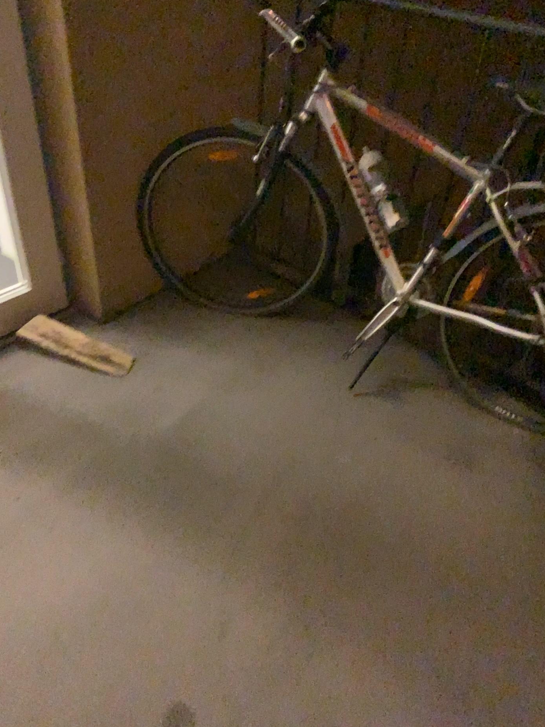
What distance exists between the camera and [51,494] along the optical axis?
1622 millimetres

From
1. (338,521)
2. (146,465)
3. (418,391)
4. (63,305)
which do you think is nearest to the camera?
(338,521)

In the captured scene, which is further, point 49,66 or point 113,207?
point 113,207

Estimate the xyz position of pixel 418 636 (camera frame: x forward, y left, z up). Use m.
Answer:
(1.37, -0.32, -0.59)

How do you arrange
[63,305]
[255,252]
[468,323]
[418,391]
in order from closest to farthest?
1. [468,323]
2. [418,391]
3. [63,305]
4. [255,252]

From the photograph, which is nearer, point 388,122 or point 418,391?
point 388,122

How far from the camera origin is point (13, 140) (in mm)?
1877

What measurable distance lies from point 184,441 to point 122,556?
39cm

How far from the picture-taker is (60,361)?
6.70 ft

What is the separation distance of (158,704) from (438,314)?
125cm

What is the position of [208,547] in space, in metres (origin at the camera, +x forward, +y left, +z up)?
(1.52, 0.15, -0.44)

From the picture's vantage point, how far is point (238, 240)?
228 centimetres

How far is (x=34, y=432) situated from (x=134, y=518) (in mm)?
442

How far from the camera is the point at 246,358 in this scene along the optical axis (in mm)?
2105

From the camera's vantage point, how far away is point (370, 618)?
4.58 feet

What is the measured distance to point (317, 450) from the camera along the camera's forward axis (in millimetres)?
1792

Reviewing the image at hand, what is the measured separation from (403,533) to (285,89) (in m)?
1.72

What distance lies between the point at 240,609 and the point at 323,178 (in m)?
1.36

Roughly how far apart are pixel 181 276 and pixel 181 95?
662 mm

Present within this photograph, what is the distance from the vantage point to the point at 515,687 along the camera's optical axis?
129 centimetres

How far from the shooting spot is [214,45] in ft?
6.96

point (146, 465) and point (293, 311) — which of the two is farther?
point (293, 311)

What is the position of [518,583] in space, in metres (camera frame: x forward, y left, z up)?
(1.48, -0.58, -0.52)
